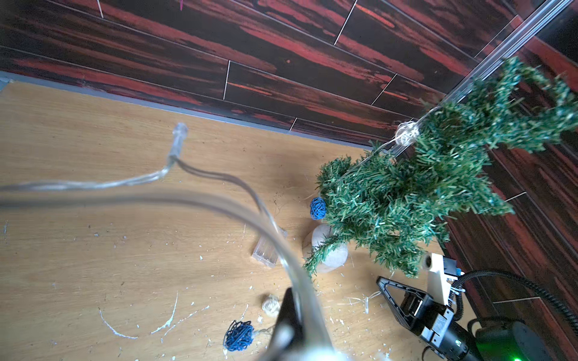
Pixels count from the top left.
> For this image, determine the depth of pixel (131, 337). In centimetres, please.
Estimated at 29.2 cm.
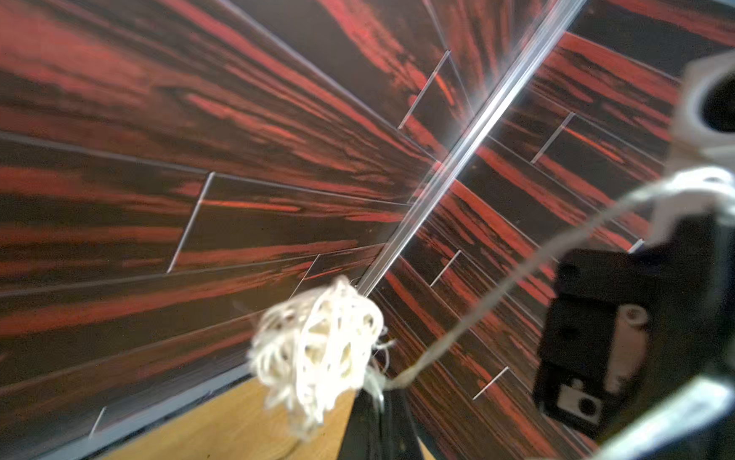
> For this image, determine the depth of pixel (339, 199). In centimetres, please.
Estimated at 39.9 cm.
